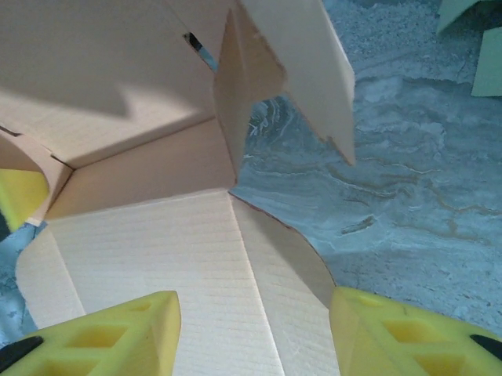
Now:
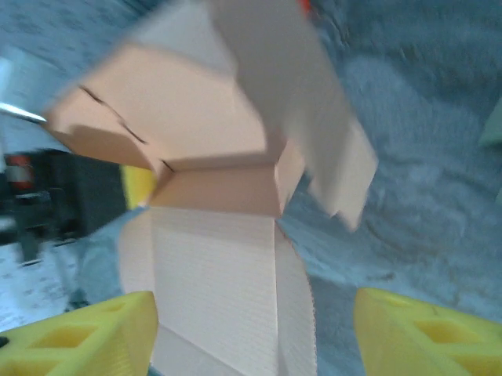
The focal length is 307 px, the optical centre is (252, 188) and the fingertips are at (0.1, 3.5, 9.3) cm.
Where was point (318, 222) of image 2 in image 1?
[272, 184]
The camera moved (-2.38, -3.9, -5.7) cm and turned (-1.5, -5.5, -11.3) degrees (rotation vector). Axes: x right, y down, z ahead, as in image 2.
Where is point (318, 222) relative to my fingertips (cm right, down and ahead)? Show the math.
Same point in image 1: (272, 184)
Lens distortion: small
Without the rotation = (272, 184) rotated by (1.5, 5.5, 11.3) degrees = (303, 183)
Shift in y = 183 - 222 = -39 px
Pixels from centre = 183 - 188 = -5 px
Depth = (focal length · move down - pixels from centre · move ahead) / shift = (307 · (-3.9) - (-5) · (-5.7)) / (-39) = (-1197.3 - 28.5) / (-39) = -1225.8 / (-39) = 31.4 cm
Right of the camera = (x - centre x) · depth / focal length = (318 - 252) · 31.4 / 307 = 6.8 cm
Down from the camera = (y - centre y) · depth / focal length = (222 - 188) · 31.4 / 307 = 3.5 cm
From the fingertips = (right, down, depth) - fingertips = (6.8, 3.5, 31.4) - (0.1, 3.5, 9.3) = (6.7, 0.0, 22.1) cm
Between the fingers? no
